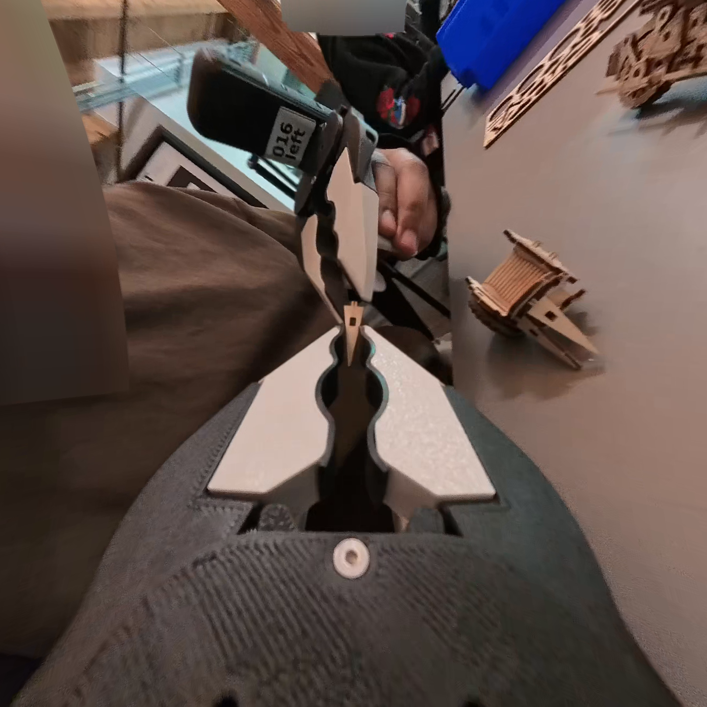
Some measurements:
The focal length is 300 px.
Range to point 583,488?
113 millimetres.
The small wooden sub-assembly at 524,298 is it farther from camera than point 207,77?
No.
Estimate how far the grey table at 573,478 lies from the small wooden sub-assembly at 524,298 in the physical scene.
79 millimetres.
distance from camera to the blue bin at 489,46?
429 millimetres.
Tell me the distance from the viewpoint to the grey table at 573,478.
117 millimetres.
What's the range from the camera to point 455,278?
268 millimetres.
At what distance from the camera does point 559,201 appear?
206 millimetres.
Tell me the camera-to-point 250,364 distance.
243 millimetres.
